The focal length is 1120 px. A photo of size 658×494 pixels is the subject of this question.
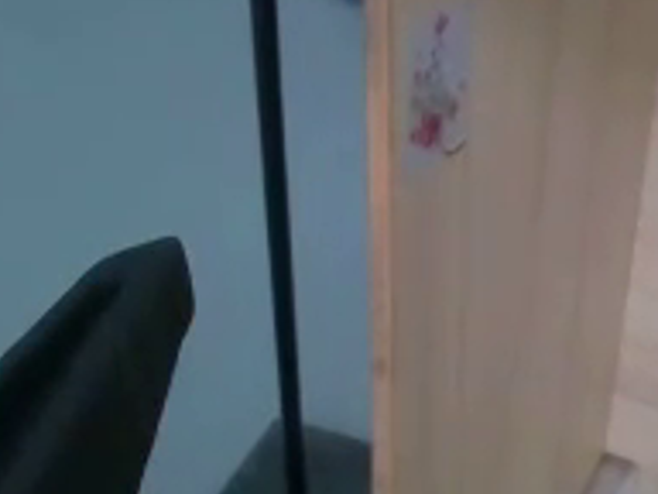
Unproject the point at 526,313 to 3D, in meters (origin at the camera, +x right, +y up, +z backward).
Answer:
(0.143, -0.050, -0.795)

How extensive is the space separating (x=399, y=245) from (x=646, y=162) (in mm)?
399

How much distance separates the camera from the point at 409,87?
56.0 cm

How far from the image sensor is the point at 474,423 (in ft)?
2.571

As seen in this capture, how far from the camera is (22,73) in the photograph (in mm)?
2389

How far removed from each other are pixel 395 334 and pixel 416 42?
17.5 cm

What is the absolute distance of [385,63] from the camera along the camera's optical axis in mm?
535

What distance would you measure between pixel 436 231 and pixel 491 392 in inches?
7.93

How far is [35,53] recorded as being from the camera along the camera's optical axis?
2.457 meters

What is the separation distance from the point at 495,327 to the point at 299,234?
1199mm

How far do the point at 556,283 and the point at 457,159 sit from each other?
23.7cm

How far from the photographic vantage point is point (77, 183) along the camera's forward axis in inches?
81.75

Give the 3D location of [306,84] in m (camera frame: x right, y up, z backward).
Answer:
(-0.037, 0.319, -2.284)

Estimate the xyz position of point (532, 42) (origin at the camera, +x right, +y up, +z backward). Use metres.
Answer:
(0.121, 0.120, -0.656)

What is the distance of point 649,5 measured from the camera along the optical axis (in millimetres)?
810

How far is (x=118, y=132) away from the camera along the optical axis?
86.35 inches

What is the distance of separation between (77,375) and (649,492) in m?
1.095

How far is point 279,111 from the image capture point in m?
1.095
